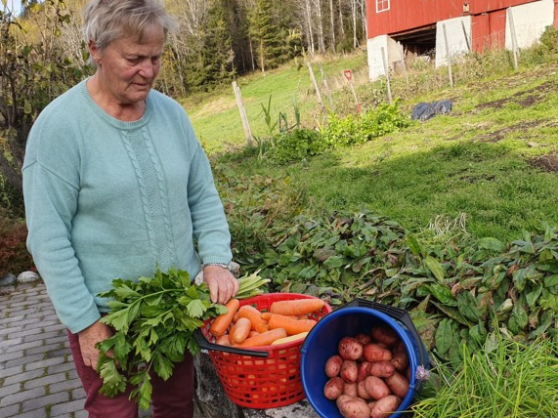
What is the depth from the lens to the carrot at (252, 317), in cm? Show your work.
Edges: (240, 306), (266, 330)
Actual size across the view ≈ 15.3 cm
Size in pixels = √((266 - 240)² + (330 - 306)²) = 35 px
Focal length ≈ 510 px
Depth = focal length · actual size / size in pixels = 510 · 15.3 / 35 = 222.9 cm
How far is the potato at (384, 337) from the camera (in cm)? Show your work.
Edges: (372, 329), (398, 341)
Actual size across the view ≈ 10.5 cm
Size in pixels = √((398 - 372)² + (341 - 329)²) = 29 px
Depth = focal length · actual size / size in pixels = 510 · 10.5 / 29 = 184.7 cm
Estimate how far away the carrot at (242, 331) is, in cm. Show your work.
Edges: (249, 319), (231, 343)
Actual size across the view ≈ 12.1 cm
Size in pixels = √((249 - 231)² + (343 - 319)²) = 30 px
Depth = focal length · actual size / size in pixels = 510 · 12.1 / 30 = 205.7 cm
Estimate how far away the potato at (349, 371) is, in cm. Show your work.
Edges: (349, 360), (349, 382)
Actual size across the view ≈ 8.1 cm
Size in pixels = 382 - 360 = 22 px
Depth = focal length · actual size / size in pixels = 510 · 8.1 / 22 = 187.8 cm
